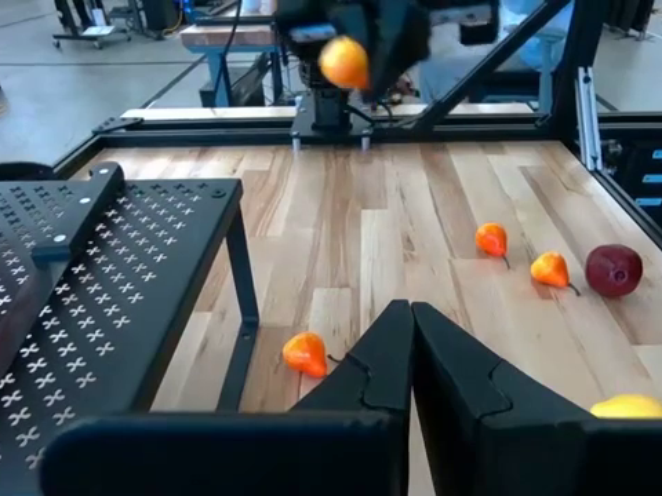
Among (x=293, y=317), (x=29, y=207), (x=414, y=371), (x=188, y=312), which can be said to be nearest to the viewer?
(x=414, y=371)

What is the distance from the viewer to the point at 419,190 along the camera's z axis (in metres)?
0.573

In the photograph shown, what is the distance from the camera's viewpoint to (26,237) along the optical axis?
0.850 feet

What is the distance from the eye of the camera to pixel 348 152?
68.5cm

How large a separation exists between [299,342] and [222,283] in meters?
0.138

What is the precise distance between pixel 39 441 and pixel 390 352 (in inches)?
5.60

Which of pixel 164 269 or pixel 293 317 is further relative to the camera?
pixel 293 317

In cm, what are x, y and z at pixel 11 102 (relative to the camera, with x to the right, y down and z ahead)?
(-241.9, -110.8, 359.9)

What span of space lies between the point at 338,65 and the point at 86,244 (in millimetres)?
191

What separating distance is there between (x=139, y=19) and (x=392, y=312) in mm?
5807

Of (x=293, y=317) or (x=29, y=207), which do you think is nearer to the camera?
(x=29, y=207)

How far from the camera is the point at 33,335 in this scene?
0.198 metres

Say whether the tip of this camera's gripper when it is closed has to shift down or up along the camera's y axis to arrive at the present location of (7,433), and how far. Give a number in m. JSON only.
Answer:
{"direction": "down", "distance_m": 0.043}

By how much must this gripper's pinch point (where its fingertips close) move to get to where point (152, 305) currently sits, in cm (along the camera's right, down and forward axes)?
(-10.1, 0.6, 10.4)

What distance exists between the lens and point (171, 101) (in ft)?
11.179

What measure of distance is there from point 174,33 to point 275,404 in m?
5.623

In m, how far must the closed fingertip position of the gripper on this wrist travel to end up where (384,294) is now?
0.307

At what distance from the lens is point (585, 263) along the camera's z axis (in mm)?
429

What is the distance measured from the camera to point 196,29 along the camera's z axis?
1.690 metres

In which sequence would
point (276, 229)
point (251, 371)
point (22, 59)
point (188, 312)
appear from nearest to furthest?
point (188, 312)
point (251, 371)
point (276, 229)
point (22, 59)

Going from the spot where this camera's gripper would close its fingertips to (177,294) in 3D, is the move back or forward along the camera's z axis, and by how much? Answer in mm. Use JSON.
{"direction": "forward", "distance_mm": 110}

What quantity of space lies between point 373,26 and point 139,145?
0.515m

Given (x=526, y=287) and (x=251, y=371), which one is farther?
(x=526, y=287)

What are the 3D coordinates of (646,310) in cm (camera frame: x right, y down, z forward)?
(27.9, 5.6, 37.0)

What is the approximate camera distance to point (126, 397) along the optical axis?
0.169 meters

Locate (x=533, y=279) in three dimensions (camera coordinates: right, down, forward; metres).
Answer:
(0.195, 0.030, 0.415)

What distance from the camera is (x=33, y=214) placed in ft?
0.926
